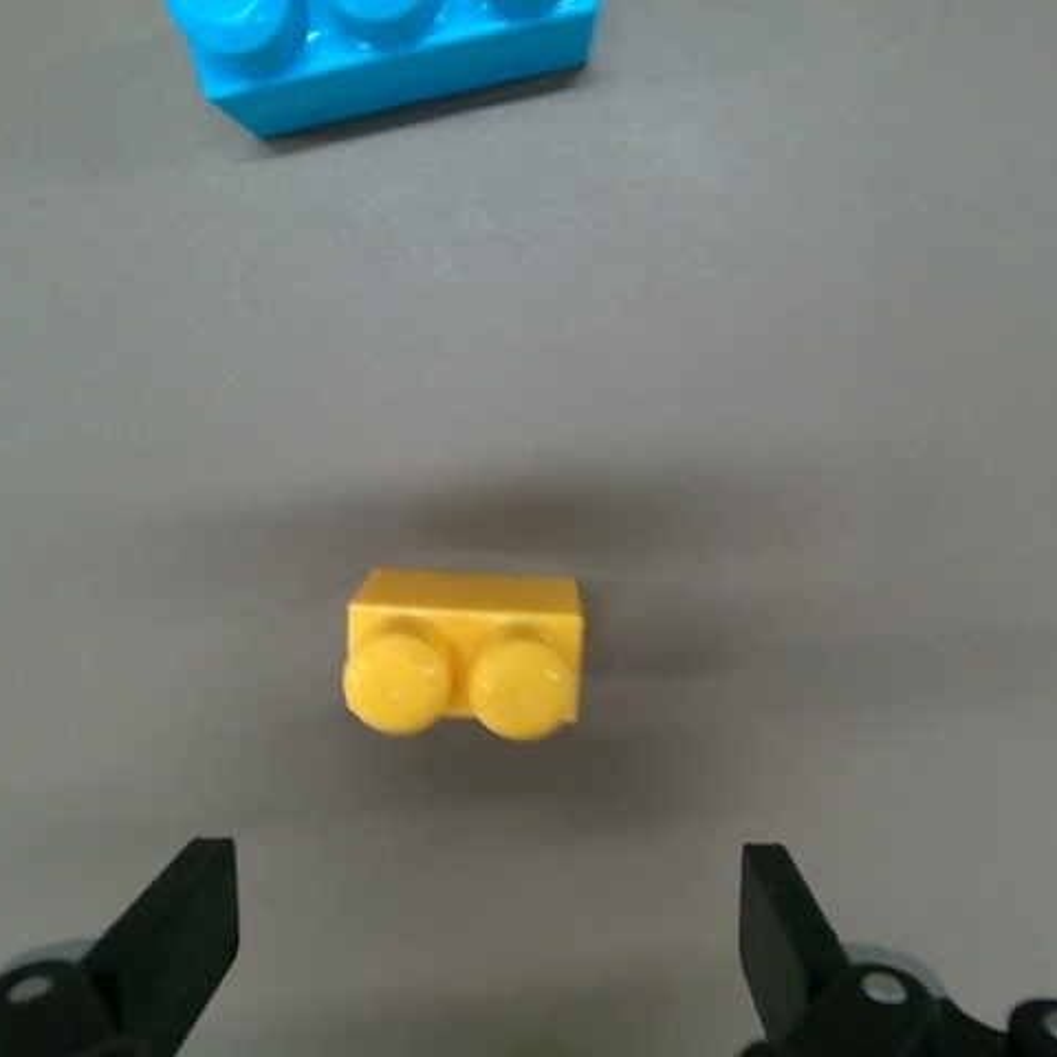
- What distance separates the yellow block from the camera (inches)? A rough figure will do.
- 9 inches
